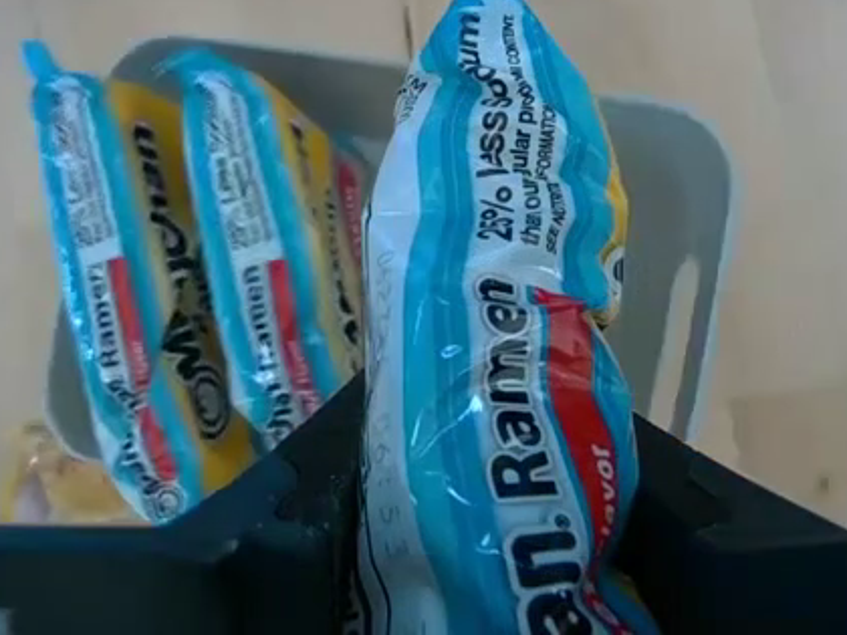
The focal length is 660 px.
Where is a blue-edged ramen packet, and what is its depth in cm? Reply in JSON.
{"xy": [499, 293], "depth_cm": 7.4}
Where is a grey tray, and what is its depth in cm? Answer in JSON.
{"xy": [696, 234], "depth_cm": 26.3}
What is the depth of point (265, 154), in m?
0.167
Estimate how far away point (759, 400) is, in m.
0.258
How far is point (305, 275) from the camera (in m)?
0.165
